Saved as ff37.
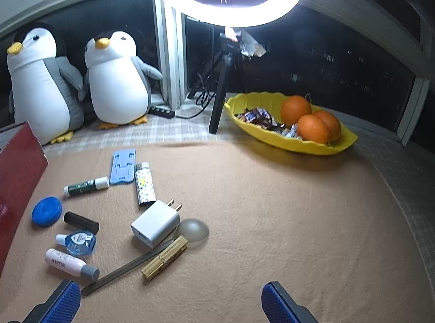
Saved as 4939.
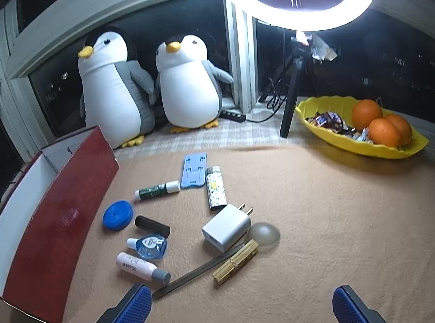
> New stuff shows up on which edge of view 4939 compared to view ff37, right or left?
left
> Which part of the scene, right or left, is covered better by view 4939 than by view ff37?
left
